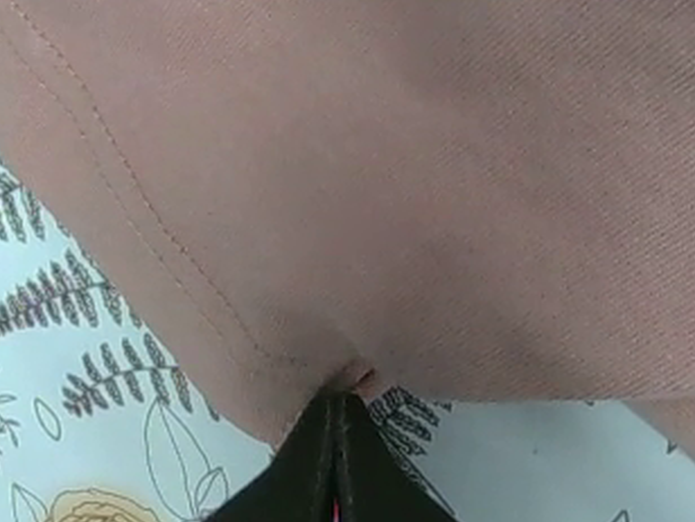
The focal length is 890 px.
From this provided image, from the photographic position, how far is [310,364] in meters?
0.144

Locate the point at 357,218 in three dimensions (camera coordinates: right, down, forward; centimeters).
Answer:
(0.1, -0.6, 12.9)

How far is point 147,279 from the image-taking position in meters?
0.154

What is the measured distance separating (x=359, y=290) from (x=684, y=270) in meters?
0.047

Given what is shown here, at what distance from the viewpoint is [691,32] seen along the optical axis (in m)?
0.100

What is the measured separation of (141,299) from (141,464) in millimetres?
36

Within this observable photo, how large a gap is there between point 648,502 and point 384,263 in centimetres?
5.6

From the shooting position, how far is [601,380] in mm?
116

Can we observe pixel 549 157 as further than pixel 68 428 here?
No

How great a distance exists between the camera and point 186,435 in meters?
0.165

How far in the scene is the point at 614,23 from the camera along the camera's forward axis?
10.3 centimetres

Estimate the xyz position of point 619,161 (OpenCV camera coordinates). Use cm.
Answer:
(3.3, -1.2, 10.7)

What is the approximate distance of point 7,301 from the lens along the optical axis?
17.1 cm

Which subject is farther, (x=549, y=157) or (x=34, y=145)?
(x=34, y=145)

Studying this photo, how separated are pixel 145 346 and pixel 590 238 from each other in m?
0.087

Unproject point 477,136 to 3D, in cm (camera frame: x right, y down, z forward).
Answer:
(1.7, -1.6, 11.5)

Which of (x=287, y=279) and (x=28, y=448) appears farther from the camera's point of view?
(x=28, y=448)

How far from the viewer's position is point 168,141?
14.1 cm

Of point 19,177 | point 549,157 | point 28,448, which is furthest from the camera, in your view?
point 28,448

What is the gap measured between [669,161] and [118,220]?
0.296 ft

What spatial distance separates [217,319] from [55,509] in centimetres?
6.6

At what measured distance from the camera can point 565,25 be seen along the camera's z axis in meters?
0.106

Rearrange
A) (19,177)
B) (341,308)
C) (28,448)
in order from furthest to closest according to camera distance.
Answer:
(28,448) > (19,177) > (341,308)
